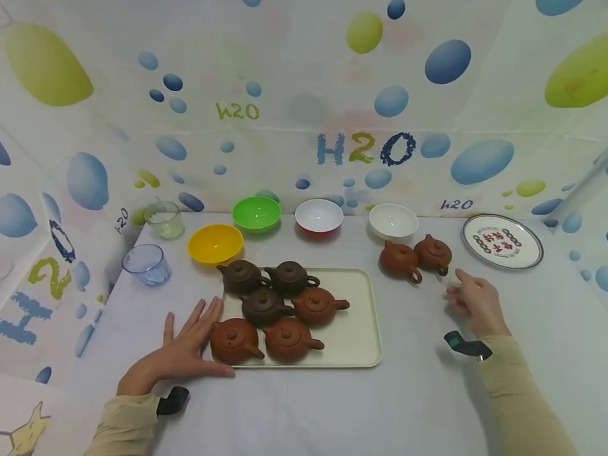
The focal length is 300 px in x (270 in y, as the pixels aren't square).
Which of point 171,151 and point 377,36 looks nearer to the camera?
point 377,36

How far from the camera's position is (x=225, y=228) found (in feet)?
2.175

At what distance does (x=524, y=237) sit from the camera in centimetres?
71.4

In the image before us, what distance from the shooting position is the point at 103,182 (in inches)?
25.24

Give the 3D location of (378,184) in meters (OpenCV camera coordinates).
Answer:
(0.171, -0.112, 0.692)

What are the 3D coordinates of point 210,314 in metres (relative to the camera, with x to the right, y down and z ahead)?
(-0.174, 0.179, 0.570)

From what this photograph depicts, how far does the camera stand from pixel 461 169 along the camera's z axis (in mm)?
653

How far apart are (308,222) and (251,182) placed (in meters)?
0.168

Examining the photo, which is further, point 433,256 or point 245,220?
point 245,220

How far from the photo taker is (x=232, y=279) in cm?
57.6

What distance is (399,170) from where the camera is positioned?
0.659 m

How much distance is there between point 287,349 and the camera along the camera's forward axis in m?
0.507

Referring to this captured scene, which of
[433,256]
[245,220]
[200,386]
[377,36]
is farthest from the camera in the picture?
[245,220]

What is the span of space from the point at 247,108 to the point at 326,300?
1.353ft

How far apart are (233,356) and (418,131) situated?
562mm

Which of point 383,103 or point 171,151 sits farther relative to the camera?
point 171,151

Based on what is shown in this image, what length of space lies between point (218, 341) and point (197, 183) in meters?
0.384

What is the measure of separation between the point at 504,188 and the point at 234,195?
0.628 metres

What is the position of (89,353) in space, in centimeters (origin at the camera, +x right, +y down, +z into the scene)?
(-37.2, 24.2, 53.5)

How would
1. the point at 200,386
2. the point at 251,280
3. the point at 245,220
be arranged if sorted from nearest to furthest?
the point at 200,386 < the point at 251,280 < the point at 245,220

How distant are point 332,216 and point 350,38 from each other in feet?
1.213

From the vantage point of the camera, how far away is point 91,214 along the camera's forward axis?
1.980ft

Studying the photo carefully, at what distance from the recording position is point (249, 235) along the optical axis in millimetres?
702
